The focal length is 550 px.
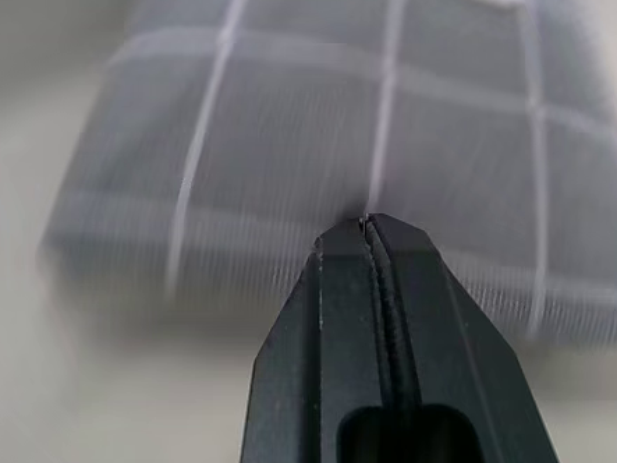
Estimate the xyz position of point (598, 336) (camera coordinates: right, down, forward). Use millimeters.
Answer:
(57, 21, 106)

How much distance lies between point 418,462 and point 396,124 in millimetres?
64

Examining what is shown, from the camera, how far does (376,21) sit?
11.5cm

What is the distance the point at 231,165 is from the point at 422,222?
35 mm

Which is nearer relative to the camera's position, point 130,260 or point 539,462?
point 539,462

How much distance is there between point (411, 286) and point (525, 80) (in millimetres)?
76

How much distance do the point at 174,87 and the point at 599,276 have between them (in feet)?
0.291

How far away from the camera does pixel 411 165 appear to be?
0.339 feet

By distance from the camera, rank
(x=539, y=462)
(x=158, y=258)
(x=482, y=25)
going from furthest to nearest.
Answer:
(x=482, y=25) → (x=158, y=258) → (x=539, y=462)

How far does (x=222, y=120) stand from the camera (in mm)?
98

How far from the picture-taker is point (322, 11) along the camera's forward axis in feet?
0.367

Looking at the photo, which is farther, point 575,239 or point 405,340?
point 575,239

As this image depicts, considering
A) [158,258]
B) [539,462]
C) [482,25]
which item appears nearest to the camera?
[539,462]

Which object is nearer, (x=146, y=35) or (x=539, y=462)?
(x=539, y=462)

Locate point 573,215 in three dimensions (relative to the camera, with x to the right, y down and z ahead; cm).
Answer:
(5.4, -0.3, 11.0)

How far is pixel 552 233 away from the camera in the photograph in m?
0.106

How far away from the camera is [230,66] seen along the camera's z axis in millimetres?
102

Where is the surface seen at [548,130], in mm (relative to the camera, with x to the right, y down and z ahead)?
(53, -22, 117)

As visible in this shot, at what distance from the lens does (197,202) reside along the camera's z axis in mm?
92

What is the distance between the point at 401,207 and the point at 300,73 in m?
0.033

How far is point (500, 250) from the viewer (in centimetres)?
10.1

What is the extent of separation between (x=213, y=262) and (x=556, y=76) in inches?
3.65

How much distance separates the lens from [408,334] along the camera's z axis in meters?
0.063
